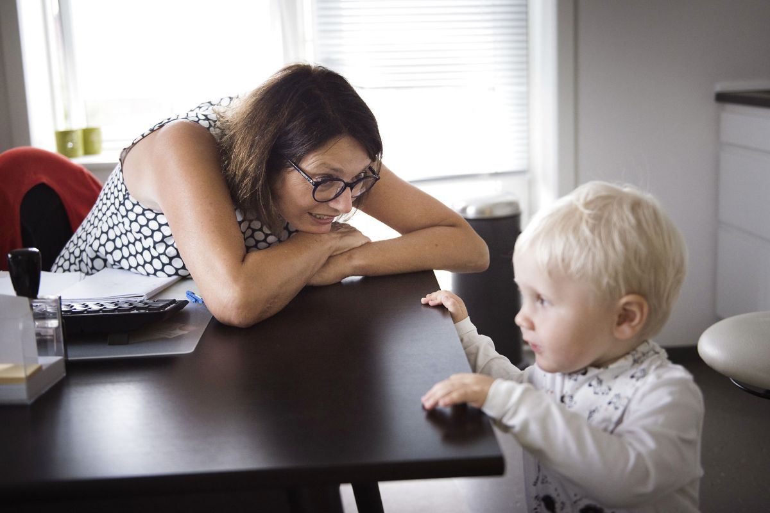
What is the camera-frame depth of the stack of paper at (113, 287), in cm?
155.4
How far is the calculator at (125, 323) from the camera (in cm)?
124.2
